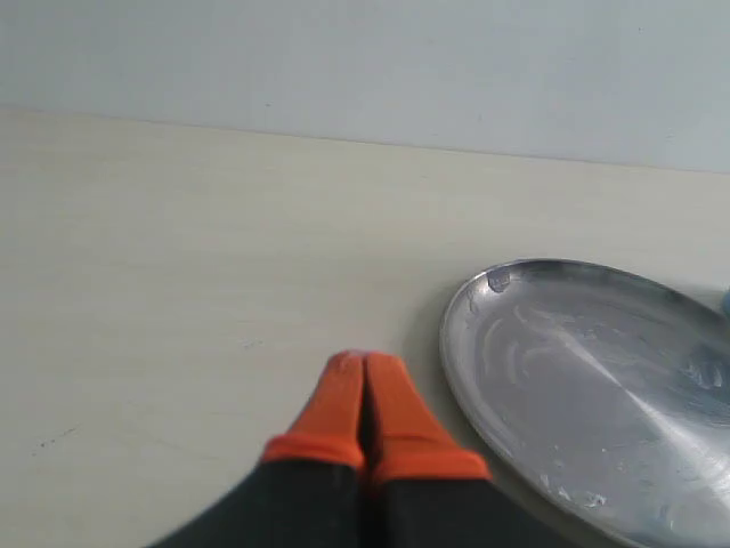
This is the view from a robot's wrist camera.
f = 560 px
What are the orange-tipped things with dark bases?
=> They are the fingers of your own gripper.
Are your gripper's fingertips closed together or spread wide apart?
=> They are closed together.
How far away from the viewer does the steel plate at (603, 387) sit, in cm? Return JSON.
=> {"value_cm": 37.5}
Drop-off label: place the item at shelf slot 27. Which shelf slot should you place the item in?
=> Slot 27
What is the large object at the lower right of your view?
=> A round metal plate
